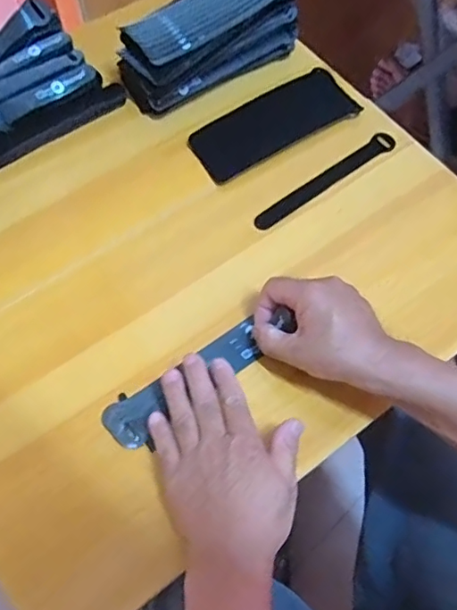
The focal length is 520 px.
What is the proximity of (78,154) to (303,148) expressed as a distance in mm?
251

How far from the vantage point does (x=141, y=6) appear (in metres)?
0.730

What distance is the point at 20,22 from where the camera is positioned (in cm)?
62.2

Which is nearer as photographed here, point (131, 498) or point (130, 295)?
point (131, 498)

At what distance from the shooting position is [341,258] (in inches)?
21.70

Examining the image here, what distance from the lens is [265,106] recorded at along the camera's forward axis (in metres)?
0.656

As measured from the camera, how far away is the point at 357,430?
1.515 feet

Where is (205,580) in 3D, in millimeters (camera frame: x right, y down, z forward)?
(-16, 189, 332)

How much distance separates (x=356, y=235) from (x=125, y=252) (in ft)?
0.783

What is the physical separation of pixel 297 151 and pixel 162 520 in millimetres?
436

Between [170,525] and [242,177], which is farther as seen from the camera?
[242,177]

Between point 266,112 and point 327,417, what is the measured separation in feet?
1.216

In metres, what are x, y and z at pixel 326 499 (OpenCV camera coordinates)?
(0.184, 0.367, 0.933)

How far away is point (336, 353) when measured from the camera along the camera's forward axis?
419 millimetres

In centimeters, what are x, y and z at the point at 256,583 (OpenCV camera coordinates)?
(1.9, 19.0, 33.0)

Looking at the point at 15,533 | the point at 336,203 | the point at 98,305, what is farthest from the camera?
the point at 336,203

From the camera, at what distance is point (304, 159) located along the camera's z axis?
0.624 meters

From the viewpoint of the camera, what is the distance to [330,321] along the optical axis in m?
0.428

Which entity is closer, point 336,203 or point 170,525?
point 170,525

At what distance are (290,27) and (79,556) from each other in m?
0.612

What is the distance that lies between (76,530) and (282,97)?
0.526m

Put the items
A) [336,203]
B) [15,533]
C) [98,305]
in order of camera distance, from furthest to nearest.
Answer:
[336,203]
[98,305]
[15,533]

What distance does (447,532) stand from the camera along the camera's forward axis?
463 millimetres
